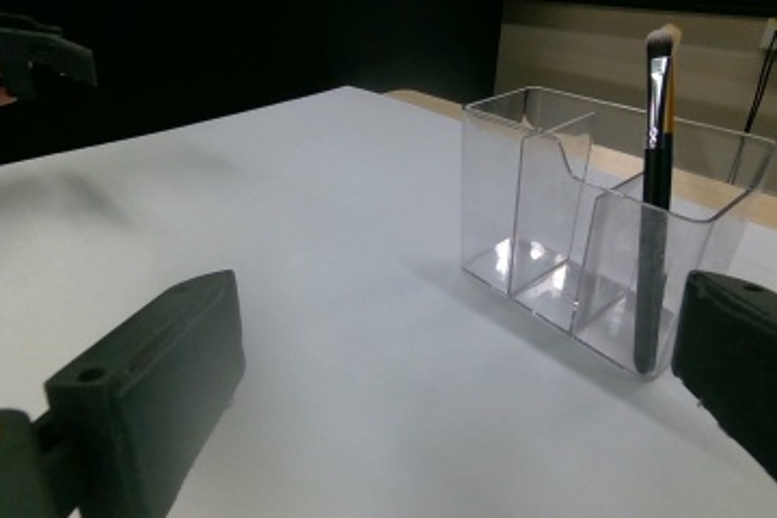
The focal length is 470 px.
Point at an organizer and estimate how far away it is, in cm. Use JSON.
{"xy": [583, 253], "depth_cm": 20.9}
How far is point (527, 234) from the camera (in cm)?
23.4
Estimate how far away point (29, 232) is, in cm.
35.0
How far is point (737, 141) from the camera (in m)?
0.195
